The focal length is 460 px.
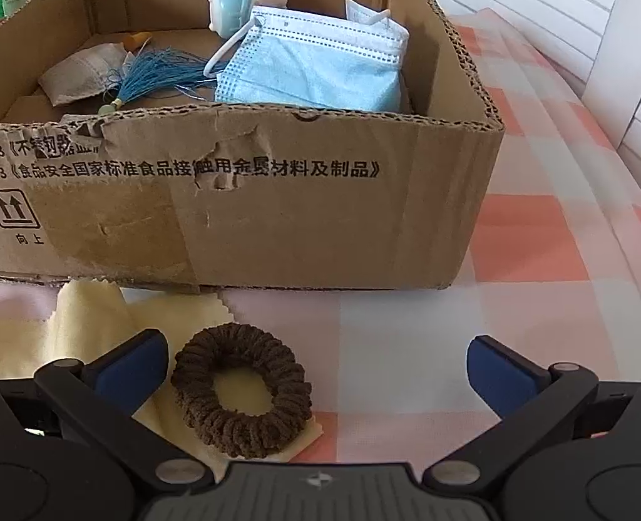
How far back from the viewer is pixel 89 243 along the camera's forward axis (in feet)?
0.51

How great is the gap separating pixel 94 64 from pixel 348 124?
0.623ft

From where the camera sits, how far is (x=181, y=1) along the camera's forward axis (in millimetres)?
307

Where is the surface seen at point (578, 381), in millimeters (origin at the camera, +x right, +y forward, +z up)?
(54, 86, -26)

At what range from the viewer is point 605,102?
0.980ft

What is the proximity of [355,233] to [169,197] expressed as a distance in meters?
0.06

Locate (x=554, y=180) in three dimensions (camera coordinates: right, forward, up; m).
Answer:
(0.129, 0.232, 0.043)

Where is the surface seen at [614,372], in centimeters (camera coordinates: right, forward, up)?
(11.6, 15.6, -4.7)

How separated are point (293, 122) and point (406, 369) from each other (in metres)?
0.09

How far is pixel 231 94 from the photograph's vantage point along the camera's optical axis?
0.21 m

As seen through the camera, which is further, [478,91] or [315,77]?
[315,77]

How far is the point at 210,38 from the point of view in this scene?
0.31 m

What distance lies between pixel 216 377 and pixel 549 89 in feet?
1.01

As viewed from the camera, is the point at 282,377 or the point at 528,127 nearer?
the point at 282,377

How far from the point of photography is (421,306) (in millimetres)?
178

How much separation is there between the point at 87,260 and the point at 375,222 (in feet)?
0.35

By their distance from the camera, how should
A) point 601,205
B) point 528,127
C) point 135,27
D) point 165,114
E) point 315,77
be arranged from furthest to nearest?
point 135,27, point 528,127, point 601,205, point 315,77, point 165,114

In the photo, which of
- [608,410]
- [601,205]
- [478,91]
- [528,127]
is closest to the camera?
[608,410]

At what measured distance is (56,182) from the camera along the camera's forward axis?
0.434 ft

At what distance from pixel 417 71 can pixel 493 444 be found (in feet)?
0.68

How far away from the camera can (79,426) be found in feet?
0.22

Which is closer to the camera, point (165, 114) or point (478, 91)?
point (165, 114)

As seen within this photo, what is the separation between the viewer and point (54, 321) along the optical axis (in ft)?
0.51
